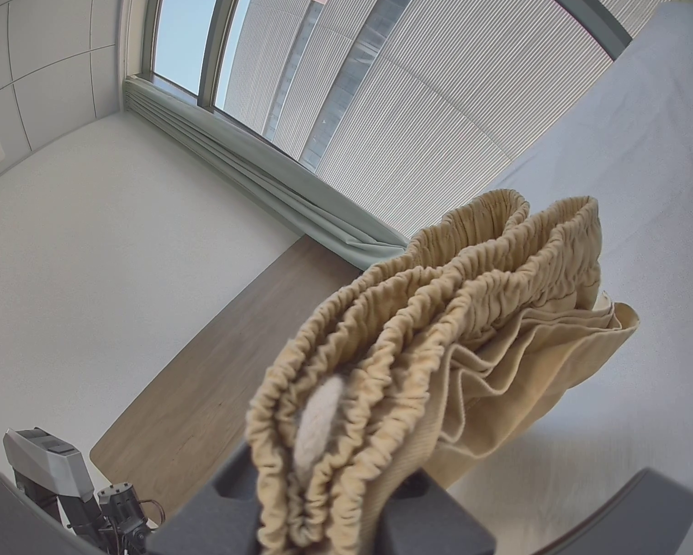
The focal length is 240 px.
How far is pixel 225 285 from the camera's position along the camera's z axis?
1016mm

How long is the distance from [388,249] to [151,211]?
128.8 centimetres

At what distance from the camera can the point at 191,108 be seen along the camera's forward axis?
1092mm

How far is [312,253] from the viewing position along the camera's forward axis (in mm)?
1311

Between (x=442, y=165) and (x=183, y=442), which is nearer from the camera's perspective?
(x=183, y=442)

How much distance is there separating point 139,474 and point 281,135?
1.669 meters

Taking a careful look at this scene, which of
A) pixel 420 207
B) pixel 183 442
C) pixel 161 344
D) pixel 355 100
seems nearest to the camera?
pixel 183 442

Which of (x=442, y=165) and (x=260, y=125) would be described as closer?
(x=442, y=165)

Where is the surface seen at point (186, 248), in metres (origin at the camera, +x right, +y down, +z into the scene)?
(-0.787, -0.149, 1.008)

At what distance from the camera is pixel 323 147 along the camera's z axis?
109.1 centimetres

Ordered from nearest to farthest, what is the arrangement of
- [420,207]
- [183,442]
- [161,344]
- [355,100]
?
[183,442] → [161,344] → [355,100] → [420,207]

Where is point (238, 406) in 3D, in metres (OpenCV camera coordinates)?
(-0.398, 0.488, 0.760)

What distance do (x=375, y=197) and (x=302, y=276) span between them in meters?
0.550

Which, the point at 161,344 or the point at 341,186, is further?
the point at 341,186

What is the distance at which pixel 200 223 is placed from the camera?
1.120 m

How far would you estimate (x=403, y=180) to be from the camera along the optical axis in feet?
3.498

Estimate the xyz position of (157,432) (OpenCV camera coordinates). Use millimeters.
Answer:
(-652, 548, 573)

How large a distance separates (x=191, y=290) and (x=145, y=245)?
1.174 ft

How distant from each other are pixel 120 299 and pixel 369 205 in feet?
4.153

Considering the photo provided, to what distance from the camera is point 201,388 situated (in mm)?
733

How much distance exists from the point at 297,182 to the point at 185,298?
2.564ft

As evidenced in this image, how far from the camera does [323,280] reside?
1.251 meters

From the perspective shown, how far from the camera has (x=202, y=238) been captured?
3.549ft
